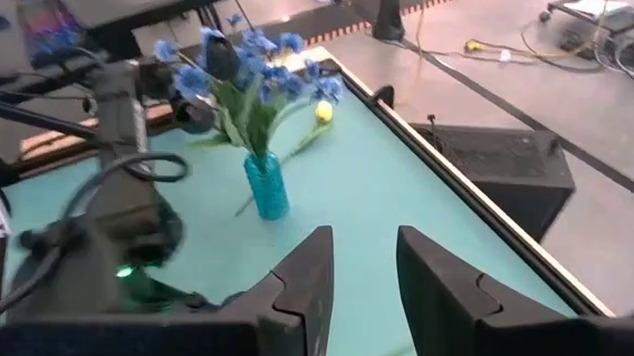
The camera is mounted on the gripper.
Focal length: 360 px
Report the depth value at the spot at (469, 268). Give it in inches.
3.0 inches.
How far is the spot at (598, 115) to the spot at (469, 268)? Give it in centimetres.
254.6 centimetres.
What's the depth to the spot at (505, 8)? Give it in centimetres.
300.5 centimetres.
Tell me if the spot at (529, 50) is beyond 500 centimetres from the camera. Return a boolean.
False
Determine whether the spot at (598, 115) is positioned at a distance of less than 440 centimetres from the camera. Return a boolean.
True
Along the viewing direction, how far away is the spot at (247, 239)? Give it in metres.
0.605 metres.
